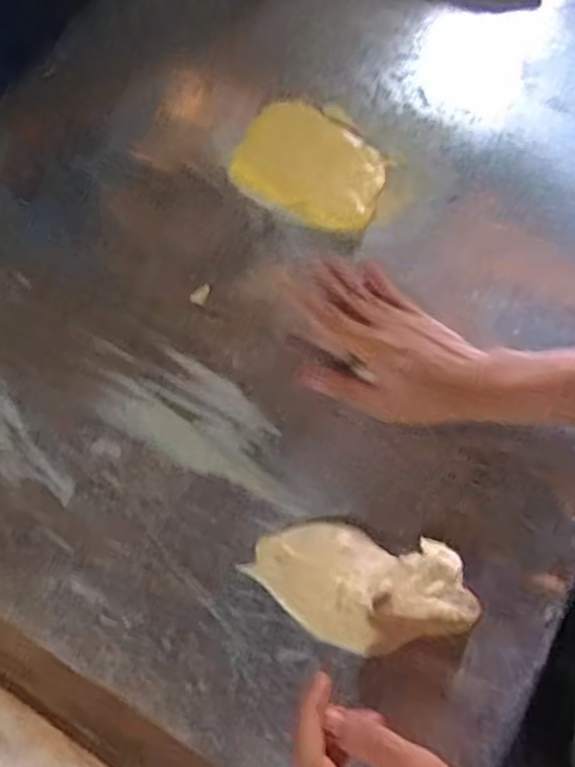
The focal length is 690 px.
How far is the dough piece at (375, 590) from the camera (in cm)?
47.6
